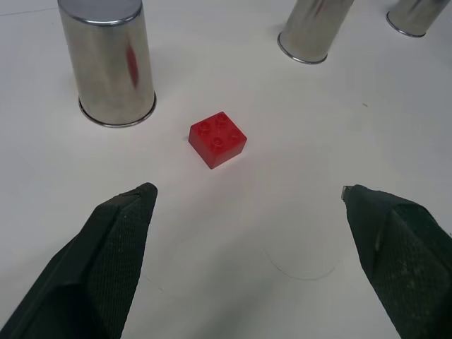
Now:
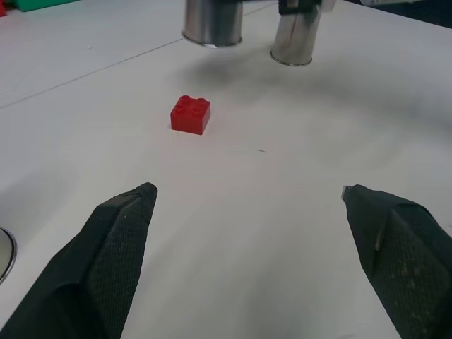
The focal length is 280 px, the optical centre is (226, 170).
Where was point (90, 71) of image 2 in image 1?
out of view
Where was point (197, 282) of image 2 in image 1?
[302, 193]
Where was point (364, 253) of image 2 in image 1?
on the gripper
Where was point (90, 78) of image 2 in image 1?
out of view
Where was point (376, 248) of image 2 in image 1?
on the gripper
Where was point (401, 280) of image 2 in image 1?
on the gripper
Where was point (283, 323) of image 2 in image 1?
hidden
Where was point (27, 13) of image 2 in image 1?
out of view
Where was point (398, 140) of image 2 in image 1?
out of view
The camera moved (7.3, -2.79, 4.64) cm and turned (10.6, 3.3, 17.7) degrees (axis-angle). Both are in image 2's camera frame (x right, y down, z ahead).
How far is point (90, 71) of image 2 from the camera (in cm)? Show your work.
Same point in image 1: out of view, so can't triangulate
Estimated depth ≈ 33.3 cm
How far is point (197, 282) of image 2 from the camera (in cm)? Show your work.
Same point in image 1: (302, 193)
Lens distortion: small
Corrected for the turn = (302, 193) rotated by (-10.6, -3.3, -17.7) degrees = (298, 223)
Disparity in x = 298 − 197 = 101 px
Pixels from centre = 298 − 226 = 72 px
Depth = (focal length × move right − pixels from centre × move ahead) ÷ disparity = (280 × 7.3 − 72 × 4.64) ÷ 101 = (2044 − 334.08) ÷ 101 = 1709.92 ÷ 101 = 16.9 cm
